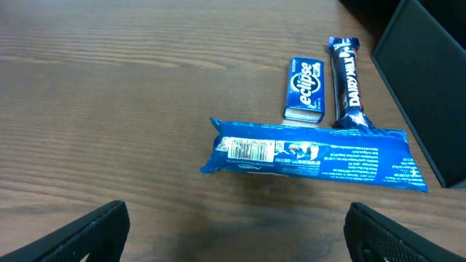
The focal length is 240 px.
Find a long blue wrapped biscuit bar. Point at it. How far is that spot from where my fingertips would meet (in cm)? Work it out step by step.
Where the fingertips would meet: at (232, 214), depth ≈ 9.5 cm
Long blue wrapped biscuit bar: at (313, 157), depth ≈ 18.3 cm
Ahead = object depth - fingertip depth = 18.3 - 9.5 = 8.8 cm
Right of the fingertips ≈ 6.2 cm
Down from the fingertips ≈ -1.3 cm
Straight-line distance = sqrt(ahead^2 + right^2 + down^2) = sqrt(8.8^2 + 6.2^2 + (-1.3)^2) = 10.8 cm
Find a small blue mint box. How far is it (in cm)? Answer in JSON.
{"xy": [306, 89], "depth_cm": 24.5}
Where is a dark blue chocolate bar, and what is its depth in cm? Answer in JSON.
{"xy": [348, 83], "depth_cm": 23.9}
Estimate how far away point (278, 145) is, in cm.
18.6
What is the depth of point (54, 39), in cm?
34.6
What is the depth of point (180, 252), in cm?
18.1
